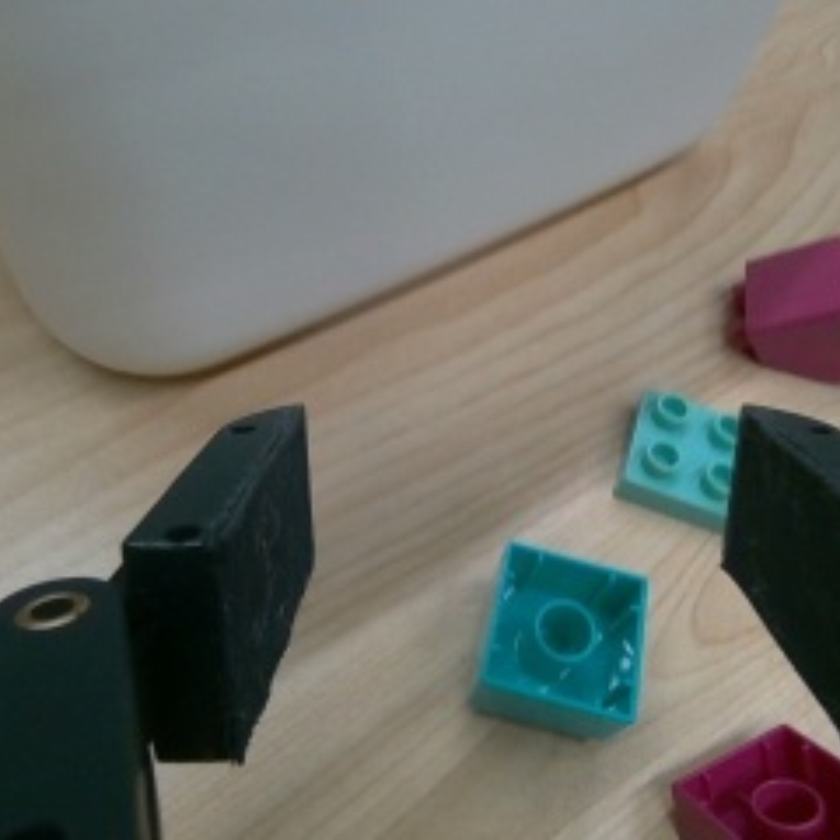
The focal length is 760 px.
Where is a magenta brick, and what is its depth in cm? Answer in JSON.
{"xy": [806, 313], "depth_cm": 21.5}
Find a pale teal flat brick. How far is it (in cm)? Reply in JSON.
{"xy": [677, 460], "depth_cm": 19.5}
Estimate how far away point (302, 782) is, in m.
0.15
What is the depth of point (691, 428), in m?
0.20
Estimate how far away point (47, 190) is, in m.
0.14
